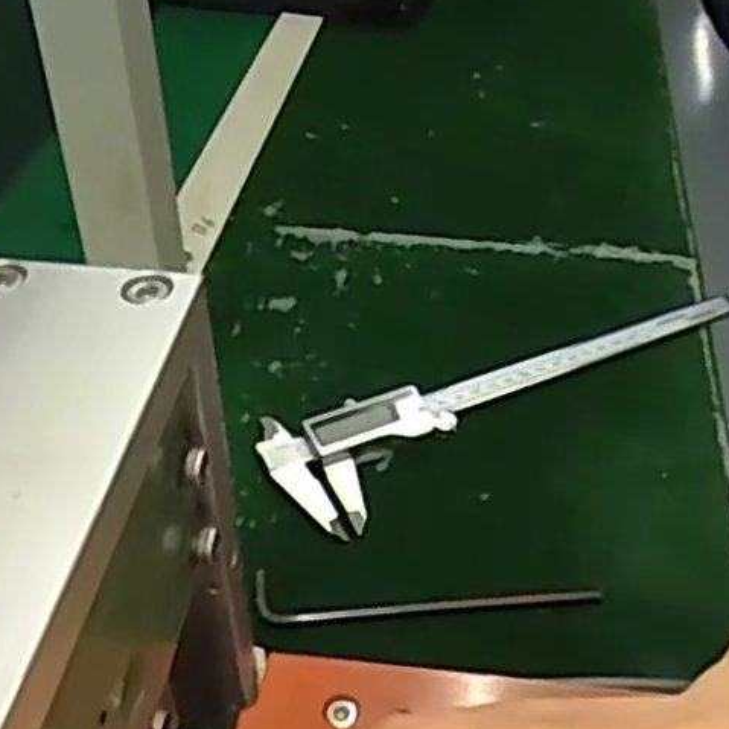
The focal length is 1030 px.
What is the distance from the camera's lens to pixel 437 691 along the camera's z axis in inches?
11.35

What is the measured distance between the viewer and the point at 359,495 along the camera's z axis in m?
0.48

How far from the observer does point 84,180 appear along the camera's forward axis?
0.52 m

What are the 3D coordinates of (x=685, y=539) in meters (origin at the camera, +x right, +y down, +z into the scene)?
(0.144, 0.078, 0.463)

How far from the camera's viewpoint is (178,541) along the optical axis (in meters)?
0.24

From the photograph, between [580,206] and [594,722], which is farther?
[580,206]

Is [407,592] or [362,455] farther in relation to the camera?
[362,455]

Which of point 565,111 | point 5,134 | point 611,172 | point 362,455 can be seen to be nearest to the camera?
point 362,455

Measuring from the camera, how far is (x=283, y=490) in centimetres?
48.1

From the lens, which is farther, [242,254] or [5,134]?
[5,134]

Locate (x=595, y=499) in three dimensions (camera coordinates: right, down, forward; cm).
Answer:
(10.8, 6.3, 48.3)

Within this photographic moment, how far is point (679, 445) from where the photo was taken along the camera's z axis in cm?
50.4

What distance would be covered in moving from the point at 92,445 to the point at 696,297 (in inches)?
18.96

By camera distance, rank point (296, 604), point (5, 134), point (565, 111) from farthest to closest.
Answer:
1. point (565, 111)
2. point (5, 134)
3. point (296, 604)

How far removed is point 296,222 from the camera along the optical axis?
0.65m

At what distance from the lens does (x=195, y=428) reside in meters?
0.22

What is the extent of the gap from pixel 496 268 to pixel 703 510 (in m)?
0.21

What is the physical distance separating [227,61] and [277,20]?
6.2cm

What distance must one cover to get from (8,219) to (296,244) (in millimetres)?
312

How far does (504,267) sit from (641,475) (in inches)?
6.99

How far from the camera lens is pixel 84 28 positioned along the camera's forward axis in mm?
464

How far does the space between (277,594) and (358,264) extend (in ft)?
0.77

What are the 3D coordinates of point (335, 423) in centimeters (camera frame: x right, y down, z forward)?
(-1.4, 2.8, 49.8)
